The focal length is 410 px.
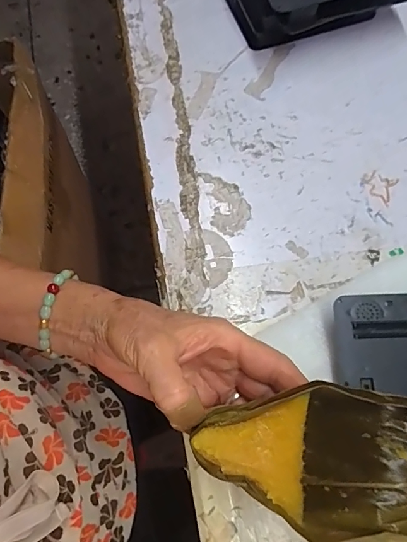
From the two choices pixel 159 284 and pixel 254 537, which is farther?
pixel 159 284

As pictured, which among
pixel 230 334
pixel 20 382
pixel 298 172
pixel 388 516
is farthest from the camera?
pixel 298 172

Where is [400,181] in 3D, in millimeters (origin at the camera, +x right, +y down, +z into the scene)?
(166, -74, 371)

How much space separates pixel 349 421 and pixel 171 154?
0.266 metres

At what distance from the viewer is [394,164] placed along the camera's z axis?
37.7 centimetres

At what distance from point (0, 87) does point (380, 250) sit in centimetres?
68.0

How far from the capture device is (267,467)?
0.197 meters

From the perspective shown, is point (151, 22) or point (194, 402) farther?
point (151, 22)

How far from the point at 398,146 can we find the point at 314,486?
303mm

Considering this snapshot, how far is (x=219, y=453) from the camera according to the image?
0.639 feet

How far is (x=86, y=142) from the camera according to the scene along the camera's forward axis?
4.460ft

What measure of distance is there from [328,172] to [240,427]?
253 millimetres

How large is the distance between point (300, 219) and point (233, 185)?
0.063m

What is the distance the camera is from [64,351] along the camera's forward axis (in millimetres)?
290

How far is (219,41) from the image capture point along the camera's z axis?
425mm

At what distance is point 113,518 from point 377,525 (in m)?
0.236

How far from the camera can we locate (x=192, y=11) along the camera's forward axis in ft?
1.459

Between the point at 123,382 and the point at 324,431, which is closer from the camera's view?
the point at 324,431

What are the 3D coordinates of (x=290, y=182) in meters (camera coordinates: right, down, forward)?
(0.074, -0.074, 0.369)

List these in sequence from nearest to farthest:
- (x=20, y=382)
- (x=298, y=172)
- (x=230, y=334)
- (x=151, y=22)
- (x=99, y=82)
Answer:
(x=230, y=334)
(x=20, y=382)
(x=298, y=172)
(x=151, y=22)
(x=99, y=82)

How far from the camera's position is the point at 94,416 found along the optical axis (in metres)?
0.373

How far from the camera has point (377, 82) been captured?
41.4cm

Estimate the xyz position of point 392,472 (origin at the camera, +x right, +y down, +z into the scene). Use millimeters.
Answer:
(89, 97, 194)
